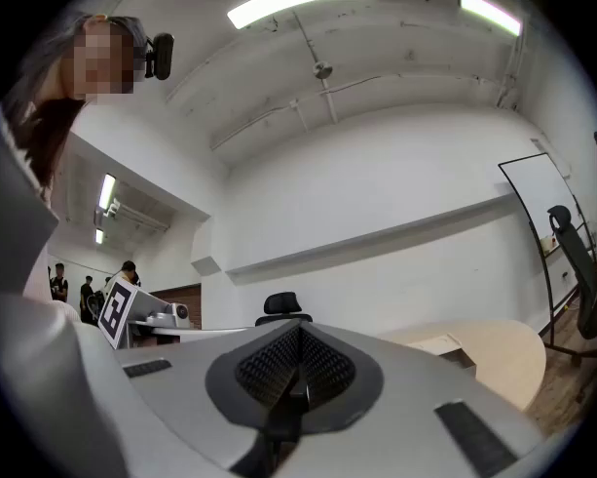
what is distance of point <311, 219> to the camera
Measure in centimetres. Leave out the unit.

123

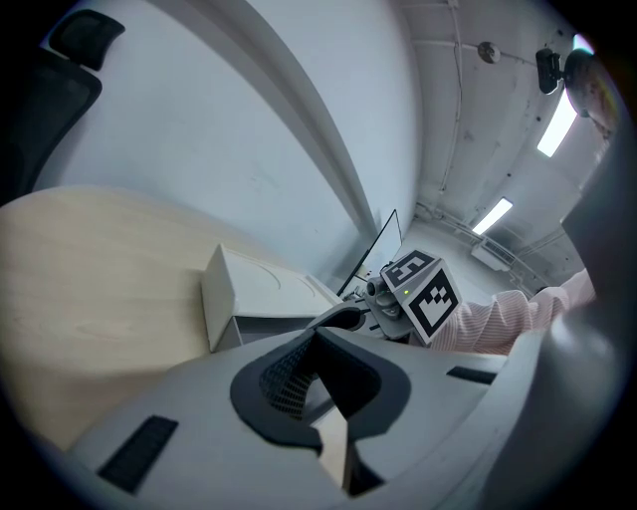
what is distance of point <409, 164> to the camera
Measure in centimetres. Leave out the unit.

167

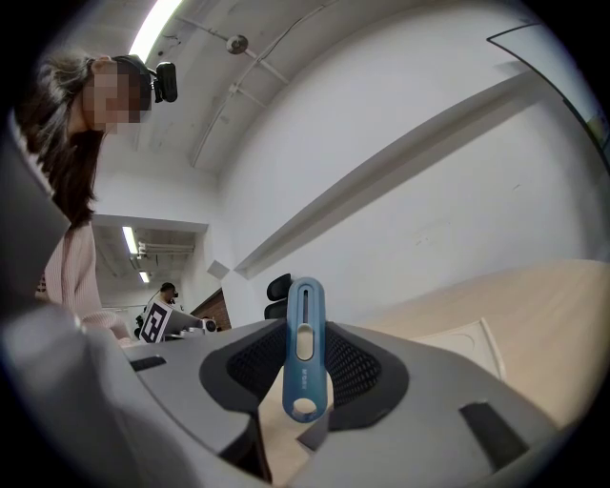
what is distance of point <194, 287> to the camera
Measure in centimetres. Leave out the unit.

275

